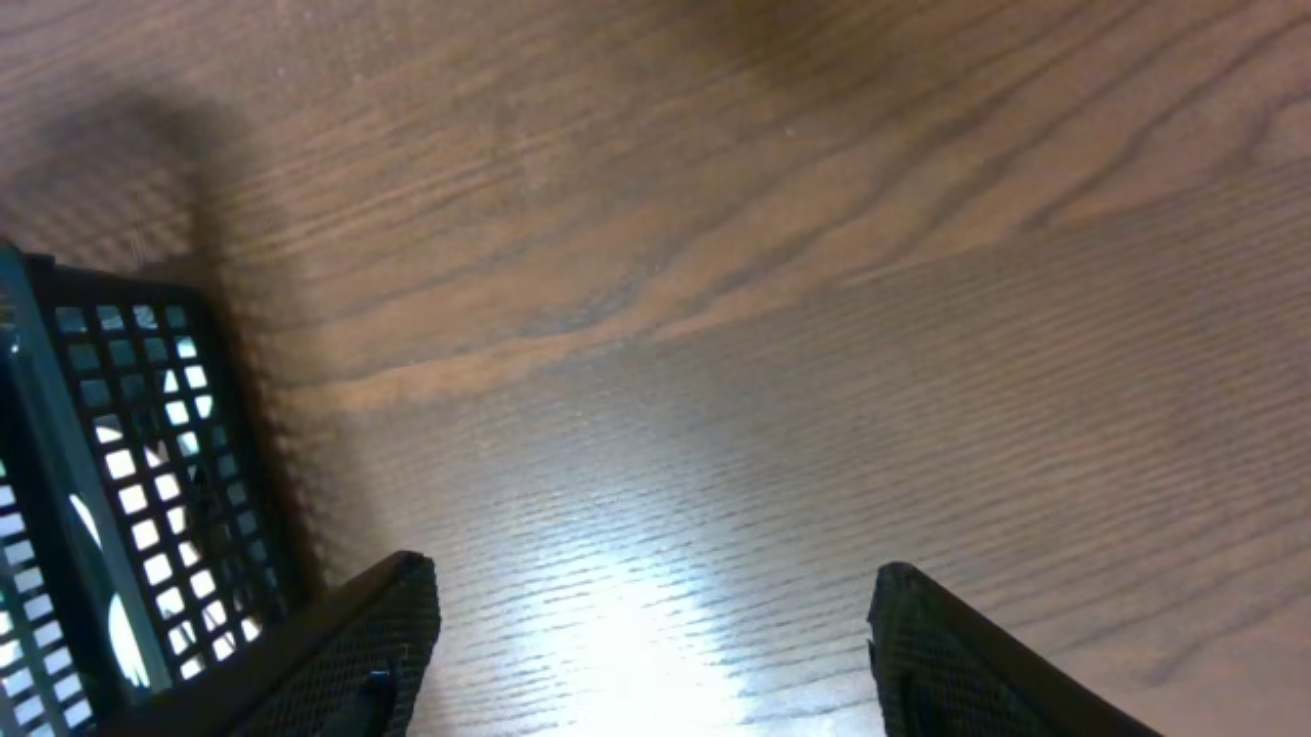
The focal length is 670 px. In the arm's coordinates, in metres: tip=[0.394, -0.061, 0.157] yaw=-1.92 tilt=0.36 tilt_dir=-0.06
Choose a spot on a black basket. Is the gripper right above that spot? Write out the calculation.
Black basket: pixel (148, 561)
Spot straight below the gripper: (697, 419)
Error right in the picture ≈ -0.178 m
Error up in the picture ≈ -0.041 m
Picture right, in the arm's axes = (cos(yaw), sin(yaw)) = (cos(-1.92), sin(-1.92)) = (-0.342, -0.940)
Picture up, in the arm's axes = (-sin(yaw), cos(yaw)) = (0.940, -0.342)
Move = error right × picture right + error up × picture up = -0.178 × (-0.342, -0.940) + (-0.041) × (0.940, -0.342) = (0.022, 0.181) m
New position = tip + move = (0.394, -0.061) + (0.022, 0.181) = (0.416, 0.120) m
Length of the move = √(0.022² + 0.181²) = 0.182 m
Lined up (within 0.02 m)? 0.182 ≥ 0.02, so no
